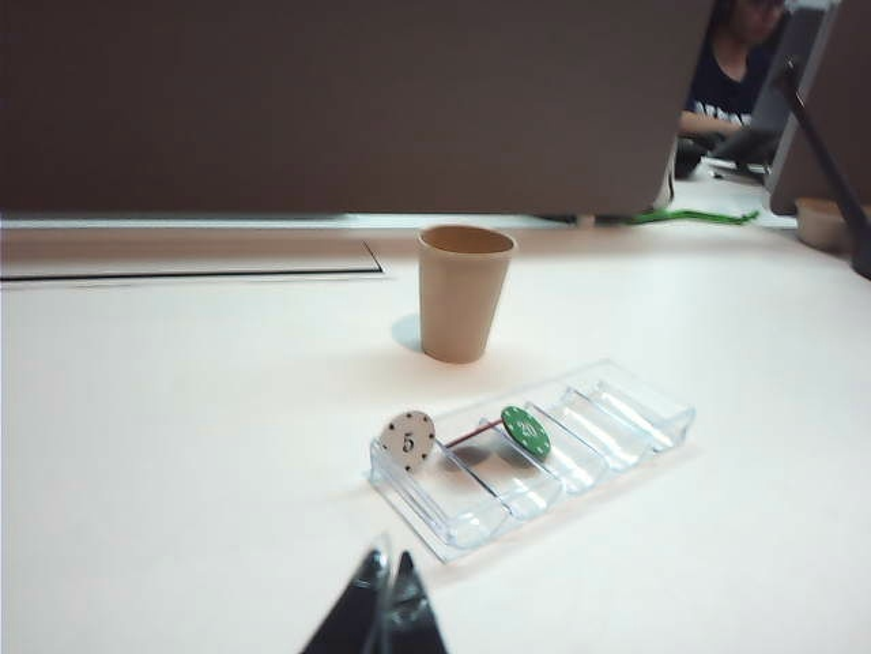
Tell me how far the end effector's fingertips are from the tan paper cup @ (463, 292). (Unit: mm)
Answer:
~354 millimeters
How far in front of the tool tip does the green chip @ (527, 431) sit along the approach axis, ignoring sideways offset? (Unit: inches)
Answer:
~9.3 inches
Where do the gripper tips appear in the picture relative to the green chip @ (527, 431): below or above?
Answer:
below
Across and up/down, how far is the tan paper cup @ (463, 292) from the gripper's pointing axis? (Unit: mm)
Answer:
right 18 millimeters, then down 112 millimeters
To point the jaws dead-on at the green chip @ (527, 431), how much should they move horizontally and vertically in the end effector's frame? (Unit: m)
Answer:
right 0.056 meters, then down 0.159 meters
